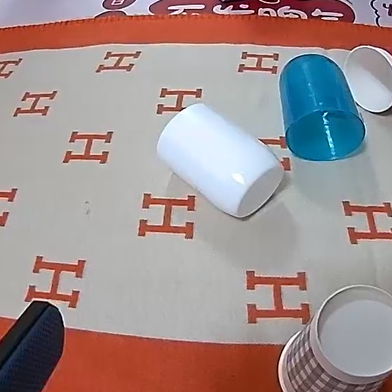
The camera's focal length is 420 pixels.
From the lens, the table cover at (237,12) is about 57.9 cm away.
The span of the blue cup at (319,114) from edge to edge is 6.7 cm.
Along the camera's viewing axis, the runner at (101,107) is 43.9 cm out.
